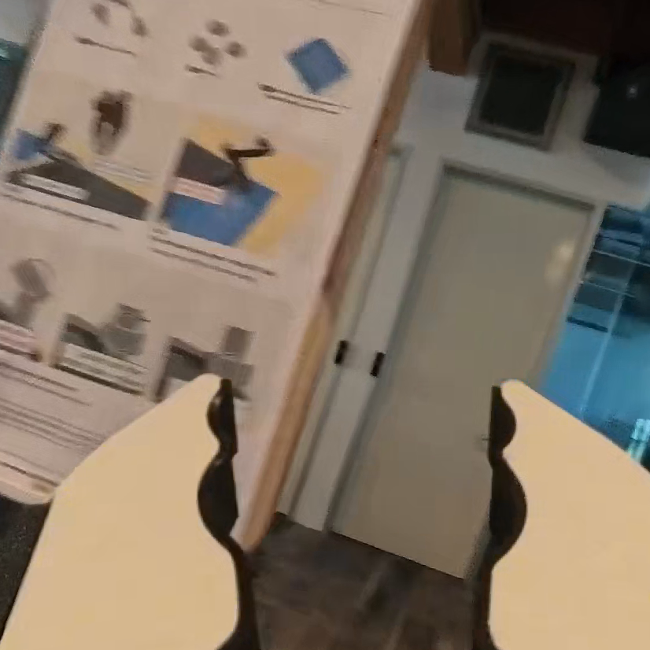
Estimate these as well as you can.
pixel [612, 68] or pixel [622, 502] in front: pixel [622, 502]
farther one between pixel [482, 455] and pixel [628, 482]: pixel [482, 455]
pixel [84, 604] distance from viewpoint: 0.07m
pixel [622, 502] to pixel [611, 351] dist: 4.11m
